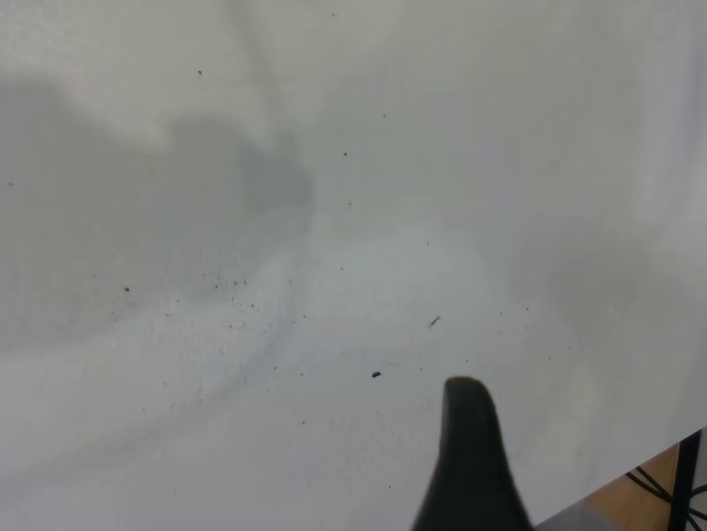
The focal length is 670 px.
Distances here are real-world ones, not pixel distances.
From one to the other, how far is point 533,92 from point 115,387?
18.5 cm

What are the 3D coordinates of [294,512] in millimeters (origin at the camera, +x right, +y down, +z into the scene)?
(-27, 97, 275)

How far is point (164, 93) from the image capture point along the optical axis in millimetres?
194

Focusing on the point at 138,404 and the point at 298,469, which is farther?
the point at 298,469

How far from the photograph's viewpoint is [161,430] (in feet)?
0.758

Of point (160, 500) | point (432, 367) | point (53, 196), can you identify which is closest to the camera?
point (53, 196)

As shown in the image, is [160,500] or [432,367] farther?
[432,367]

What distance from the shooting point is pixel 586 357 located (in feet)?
1.118

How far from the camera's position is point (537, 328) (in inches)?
12.36

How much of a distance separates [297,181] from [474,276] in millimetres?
94

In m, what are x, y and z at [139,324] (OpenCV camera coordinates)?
(-0.070, 0.016, 0.214)

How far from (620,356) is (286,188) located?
21.9 cm

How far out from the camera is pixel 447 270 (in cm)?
27.3

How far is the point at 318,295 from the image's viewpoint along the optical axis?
0.245 m

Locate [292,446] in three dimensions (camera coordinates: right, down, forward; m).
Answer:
(-0.027, 0.067, 0.263)

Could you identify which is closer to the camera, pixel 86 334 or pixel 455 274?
pixel 86 334

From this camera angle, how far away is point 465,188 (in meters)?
0.263

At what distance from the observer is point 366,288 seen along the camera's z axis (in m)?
0.255

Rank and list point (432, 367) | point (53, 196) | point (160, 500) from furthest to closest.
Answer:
point (432, 367) → point (160, 500) → point (53, 196)

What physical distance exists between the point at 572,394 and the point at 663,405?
0.280ft

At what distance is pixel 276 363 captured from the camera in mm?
246

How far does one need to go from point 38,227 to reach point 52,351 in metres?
0.039

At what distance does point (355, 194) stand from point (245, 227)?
4.1 cm
